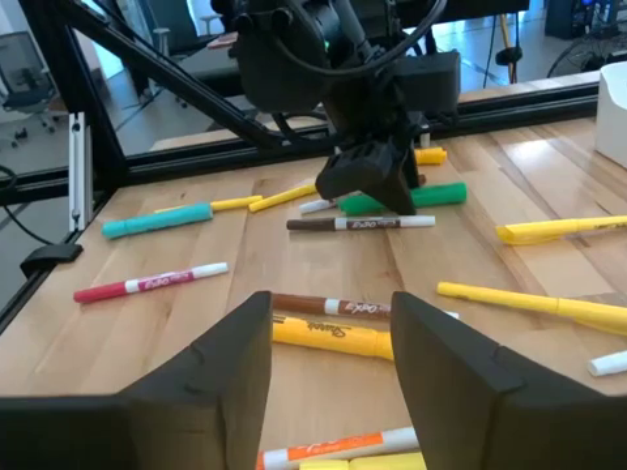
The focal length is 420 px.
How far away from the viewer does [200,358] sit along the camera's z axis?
68 mm

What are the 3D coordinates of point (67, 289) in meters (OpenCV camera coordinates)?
(-0.228, 0.050, 0.381)

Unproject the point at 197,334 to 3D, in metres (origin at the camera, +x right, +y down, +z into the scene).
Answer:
(-0.085, 0.073, 0.307)

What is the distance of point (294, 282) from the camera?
344 millimetres

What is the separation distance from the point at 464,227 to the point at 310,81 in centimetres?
19.2

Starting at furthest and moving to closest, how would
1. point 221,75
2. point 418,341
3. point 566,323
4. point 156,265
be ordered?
point 221,75 → point 156,265 → point 566,323 → point 418,341

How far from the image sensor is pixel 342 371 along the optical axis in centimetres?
26.3

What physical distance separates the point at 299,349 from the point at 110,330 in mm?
156

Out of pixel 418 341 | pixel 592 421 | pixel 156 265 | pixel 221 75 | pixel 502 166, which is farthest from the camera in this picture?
pixel 221 75

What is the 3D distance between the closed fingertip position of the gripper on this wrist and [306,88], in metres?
0.20

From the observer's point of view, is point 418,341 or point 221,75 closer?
point 418,341

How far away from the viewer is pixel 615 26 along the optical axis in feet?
11.15

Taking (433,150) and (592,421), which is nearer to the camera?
(592,421)

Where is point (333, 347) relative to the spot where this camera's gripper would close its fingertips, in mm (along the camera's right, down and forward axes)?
(7, 53, 161)

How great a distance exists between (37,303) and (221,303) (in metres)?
0.18

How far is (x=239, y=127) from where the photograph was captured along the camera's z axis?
21.24 inches

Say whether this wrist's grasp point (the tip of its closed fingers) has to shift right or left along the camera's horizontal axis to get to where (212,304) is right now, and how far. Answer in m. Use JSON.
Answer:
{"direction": "left", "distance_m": 0.086}

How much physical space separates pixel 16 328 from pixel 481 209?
1.377 feet

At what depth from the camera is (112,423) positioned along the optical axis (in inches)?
1.33

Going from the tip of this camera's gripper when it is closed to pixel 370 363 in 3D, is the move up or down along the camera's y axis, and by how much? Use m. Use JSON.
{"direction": "down", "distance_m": 0.061}

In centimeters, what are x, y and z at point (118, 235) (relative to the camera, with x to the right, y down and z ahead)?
(-21.1, 0.1, 44.8)

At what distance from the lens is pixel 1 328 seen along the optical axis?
0.34 meters

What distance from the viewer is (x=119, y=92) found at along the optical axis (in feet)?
13.20

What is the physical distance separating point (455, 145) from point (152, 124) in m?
3.32

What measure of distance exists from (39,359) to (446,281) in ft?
1.02

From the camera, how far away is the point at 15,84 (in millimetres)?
3687

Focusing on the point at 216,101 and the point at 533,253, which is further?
the point at 216,101
